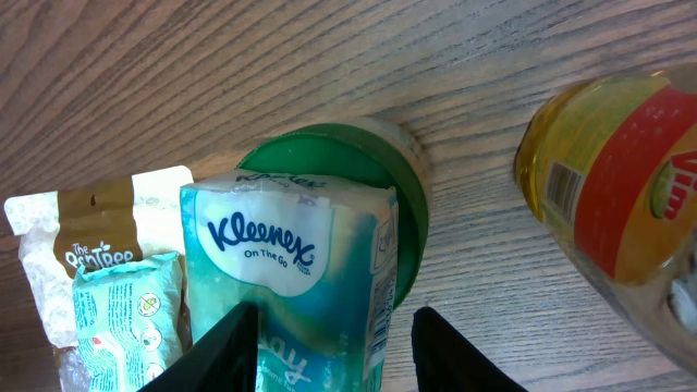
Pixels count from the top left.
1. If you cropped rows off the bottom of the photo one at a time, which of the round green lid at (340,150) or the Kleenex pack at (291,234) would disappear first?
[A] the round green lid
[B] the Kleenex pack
B
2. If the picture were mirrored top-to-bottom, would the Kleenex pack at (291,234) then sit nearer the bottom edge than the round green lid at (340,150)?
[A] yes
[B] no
B
